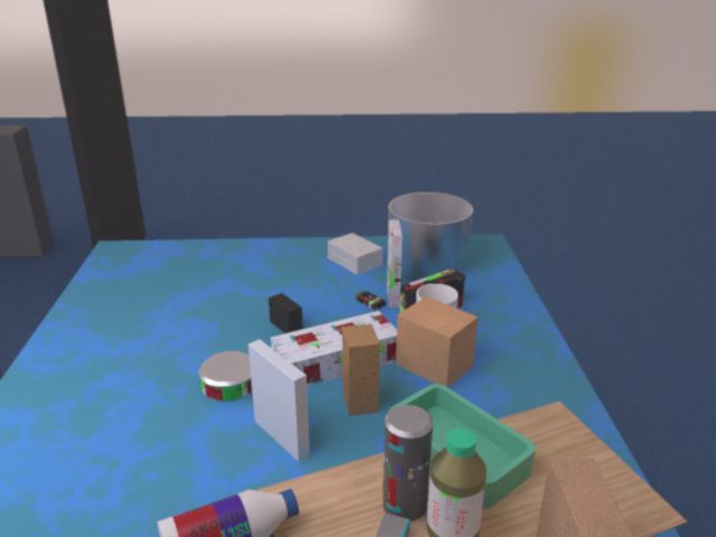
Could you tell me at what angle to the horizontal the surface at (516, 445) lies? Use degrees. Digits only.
89

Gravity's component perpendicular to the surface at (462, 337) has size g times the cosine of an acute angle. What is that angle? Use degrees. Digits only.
89

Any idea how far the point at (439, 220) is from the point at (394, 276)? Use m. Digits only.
0.242

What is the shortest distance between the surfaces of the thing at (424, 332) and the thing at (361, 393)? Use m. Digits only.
0.076

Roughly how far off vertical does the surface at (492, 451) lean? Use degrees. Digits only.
89

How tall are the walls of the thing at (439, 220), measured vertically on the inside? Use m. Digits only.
0.131

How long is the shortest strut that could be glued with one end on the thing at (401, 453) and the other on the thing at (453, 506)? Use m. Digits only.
0.005

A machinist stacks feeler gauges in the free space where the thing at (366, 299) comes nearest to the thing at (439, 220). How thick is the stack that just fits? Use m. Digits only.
0.097

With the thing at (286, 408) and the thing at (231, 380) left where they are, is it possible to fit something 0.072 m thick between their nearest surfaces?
Nope

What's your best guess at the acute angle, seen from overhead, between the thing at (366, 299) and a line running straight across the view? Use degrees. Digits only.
47

